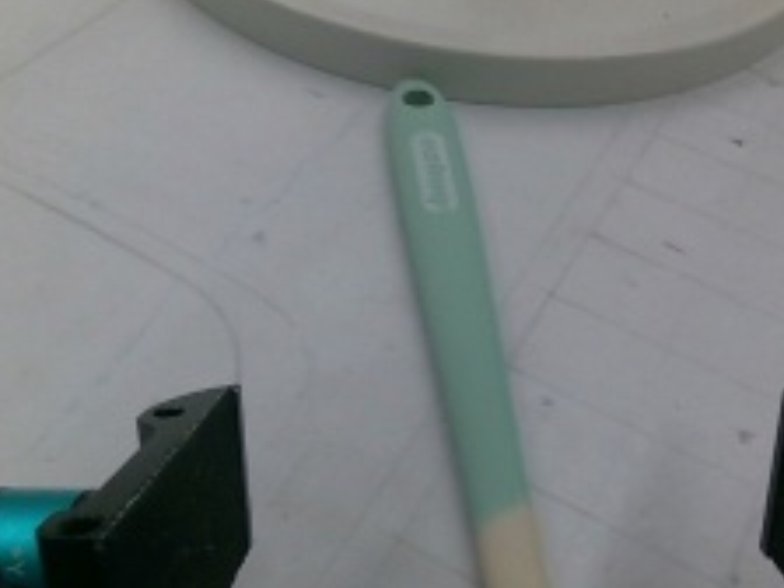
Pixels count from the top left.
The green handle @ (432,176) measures 0.012 m across.
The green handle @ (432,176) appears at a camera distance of 0.151 m.
